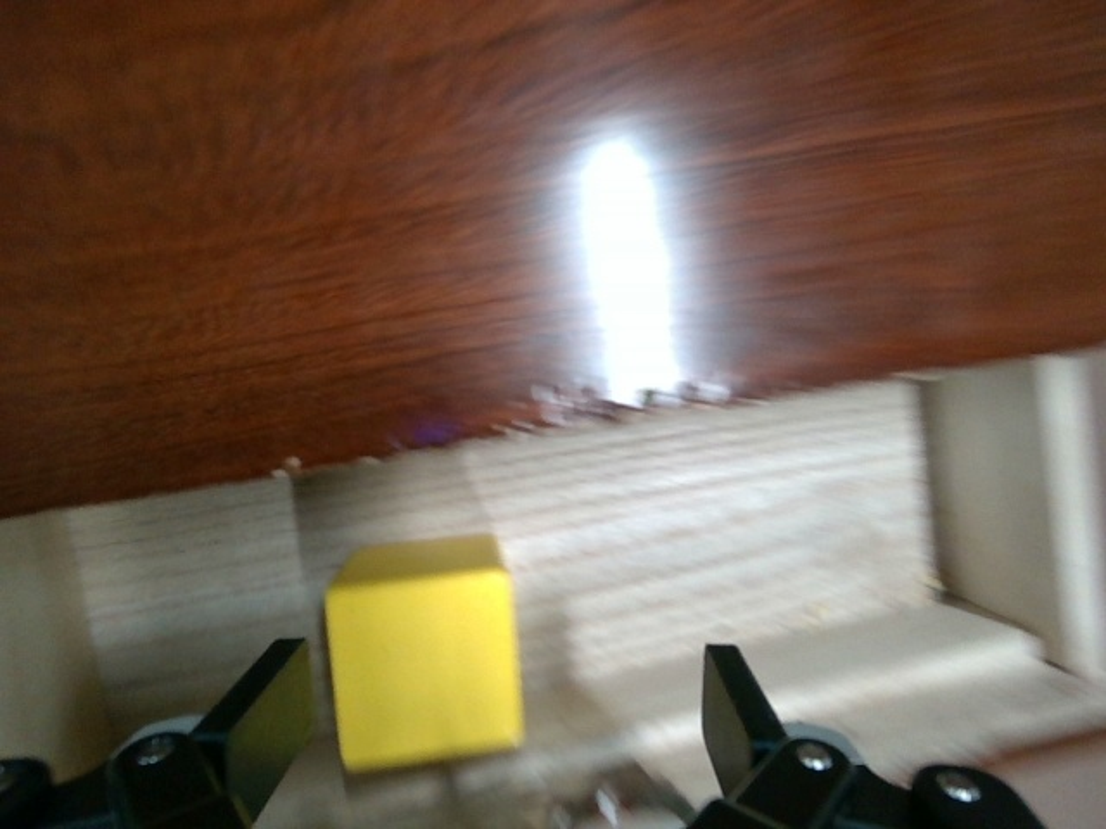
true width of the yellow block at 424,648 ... 4.8 centimetres
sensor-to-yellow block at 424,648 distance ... 17.2 centimetres
